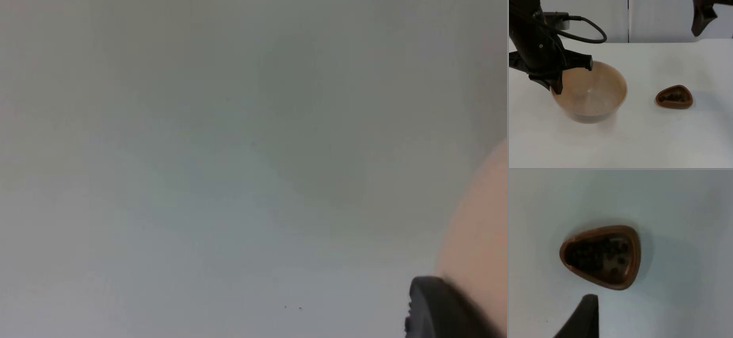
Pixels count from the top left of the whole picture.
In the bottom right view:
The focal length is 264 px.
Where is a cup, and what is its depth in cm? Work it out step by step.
Location: (602, 256)
Edge pixels: (560, 257), (640, 257)
Span in the image = 640 − 560 = 80 px
True span ≈ 9.3 cm
Distance from the camera = focal length × true span / span in the image = 264 × 9.3 / 80 = 30.7 cm
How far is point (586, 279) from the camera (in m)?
0.30
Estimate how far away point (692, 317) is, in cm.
31.8
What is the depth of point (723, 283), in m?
0.32
